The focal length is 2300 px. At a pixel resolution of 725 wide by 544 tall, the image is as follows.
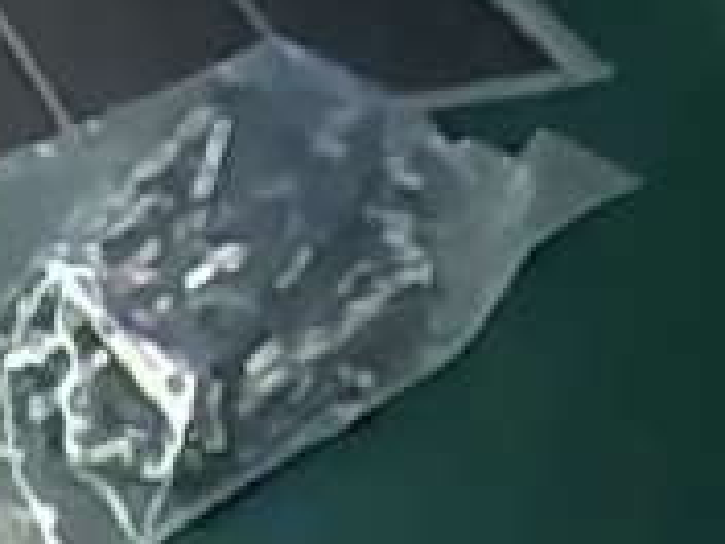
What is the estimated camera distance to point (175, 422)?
432 mm

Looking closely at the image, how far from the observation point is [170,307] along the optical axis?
458 mm

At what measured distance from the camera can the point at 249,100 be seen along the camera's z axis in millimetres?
538

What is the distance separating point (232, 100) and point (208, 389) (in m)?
0.116

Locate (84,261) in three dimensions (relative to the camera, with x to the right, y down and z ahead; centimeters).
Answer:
(-5.6, -0.2, 46.3)

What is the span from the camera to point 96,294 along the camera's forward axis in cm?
45.7

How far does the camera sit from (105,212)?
0.488m

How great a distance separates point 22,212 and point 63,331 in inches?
2.31

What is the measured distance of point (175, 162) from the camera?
1.665 ft

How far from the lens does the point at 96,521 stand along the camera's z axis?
41.3 centimetres

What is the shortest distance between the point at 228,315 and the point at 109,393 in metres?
0.032

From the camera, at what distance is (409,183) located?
19.90 inches

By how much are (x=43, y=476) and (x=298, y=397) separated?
0.172 ft

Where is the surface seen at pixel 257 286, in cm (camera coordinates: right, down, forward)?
(-2.1, 0.3, 46.5)

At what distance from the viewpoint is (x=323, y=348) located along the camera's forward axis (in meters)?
0.459

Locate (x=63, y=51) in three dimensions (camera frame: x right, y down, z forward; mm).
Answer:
(-118, -88, 907)
